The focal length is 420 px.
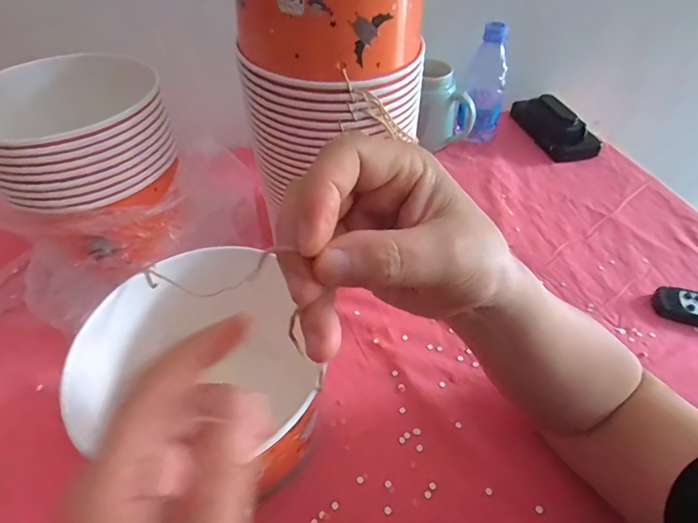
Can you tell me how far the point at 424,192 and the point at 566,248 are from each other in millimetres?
414

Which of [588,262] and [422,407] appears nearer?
[422,407]

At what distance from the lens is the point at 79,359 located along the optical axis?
0.260m

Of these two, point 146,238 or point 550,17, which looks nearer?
point 146,238

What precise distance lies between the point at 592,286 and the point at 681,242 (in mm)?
156

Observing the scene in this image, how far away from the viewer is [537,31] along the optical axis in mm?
681

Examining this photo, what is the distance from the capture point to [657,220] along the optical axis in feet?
1.787

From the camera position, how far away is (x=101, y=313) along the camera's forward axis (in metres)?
0.281

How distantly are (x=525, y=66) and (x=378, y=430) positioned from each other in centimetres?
71.7

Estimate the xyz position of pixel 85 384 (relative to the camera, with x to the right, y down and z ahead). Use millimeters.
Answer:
(-159, 74, 254)

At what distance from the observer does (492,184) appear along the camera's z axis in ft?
1.917

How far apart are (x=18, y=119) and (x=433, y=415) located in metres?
0.485

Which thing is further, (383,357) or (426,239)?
(383,357)

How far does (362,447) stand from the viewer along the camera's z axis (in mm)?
351

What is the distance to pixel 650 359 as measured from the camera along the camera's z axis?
1.293ft

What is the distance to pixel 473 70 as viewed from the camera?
63.9 cm

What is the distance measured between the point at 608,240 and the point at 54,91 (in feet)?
2.108

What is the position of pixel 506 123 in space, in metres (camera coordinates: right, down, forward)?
(0.265, -0.232, 0.704)

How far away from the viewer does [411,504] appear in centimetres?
32.1

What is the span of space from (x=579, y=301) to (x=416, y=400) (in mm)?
218

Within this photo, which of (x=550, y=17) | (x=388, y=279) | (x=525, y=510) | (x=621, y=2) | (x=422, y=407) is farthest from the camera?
(x=550, y=17)

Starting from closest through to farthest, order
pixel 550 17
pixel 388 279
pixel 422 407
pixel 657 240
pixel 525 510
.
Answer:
1. pixel 388 279
2. pixel 525 510
3. pixel 422 407
4. pixel 657 240
5. pixel 550 17

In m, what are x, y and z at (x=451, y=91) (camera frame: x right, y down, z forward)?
(0.144, -0.238, 0.588)
